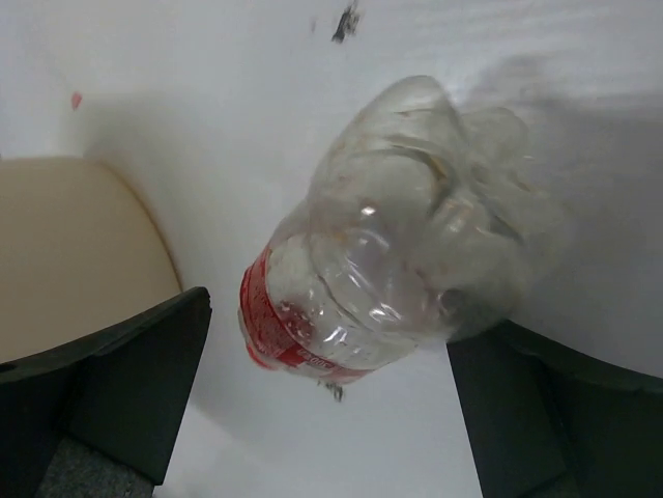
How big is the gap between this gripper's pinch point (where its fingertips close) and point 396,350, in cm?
4.2

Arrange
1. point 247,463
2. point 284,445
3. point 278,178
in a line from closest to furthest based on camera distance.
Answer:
point 278,178, point 284,445, point 247,463

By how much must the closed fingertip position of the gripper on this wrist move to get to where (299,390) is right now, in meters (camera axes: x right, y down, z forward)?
(-0.018, 0.066, 0.090)

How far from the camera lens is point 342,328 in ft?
0.365

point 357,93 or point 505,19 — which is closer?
point 505,19

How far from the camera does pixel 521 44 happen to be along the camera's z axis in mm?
109

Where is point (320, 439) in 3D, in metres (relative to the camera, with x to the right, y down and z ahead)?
(-0.012, 0.115, 0.242)

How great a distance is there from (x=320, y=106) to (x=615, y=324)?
125 mm

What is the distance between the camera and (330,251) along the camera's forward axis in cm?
10.2

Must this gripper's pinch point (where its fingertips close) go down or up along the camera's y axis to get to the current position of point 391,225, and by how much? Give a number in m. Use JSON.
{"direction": "up", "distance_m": 0.024}

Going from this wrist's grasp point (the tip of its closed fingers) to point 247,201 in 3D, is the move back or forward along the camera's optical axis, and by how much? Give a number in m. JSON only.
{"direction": "forward", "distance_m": 0.063}

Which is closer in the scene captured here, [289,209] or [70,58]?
[289,209]

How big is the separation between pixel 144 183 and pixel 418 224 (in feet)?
0.814

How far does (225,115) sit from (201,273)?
0.372ft

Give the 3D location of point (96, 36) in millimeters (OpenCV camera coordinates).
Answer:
(-156, -134, 258)

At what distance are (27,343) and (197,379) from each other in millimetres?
139

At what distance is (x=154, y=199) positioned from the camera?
278 mm

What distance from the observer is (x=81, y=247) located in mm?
246

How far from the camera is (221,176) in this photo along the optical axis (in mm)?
219

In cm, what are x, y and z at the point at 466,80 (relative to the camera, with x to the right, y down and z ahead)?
(3.8, -5.0, 12.2)

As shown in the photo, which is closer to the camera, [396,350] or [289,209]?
[396,350]

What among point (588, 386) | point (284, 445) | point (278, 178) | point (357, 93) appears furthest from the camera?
point (284, 445)

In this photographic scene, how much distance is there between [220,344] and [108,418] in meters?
0.206

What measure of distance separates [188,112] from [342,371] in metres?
0.167

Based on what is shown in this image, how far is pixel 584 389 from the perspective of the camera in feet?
0.206

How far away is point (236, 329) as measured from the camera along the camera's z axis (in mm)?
263

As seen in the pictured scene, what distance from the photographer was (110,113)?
11.04 inches
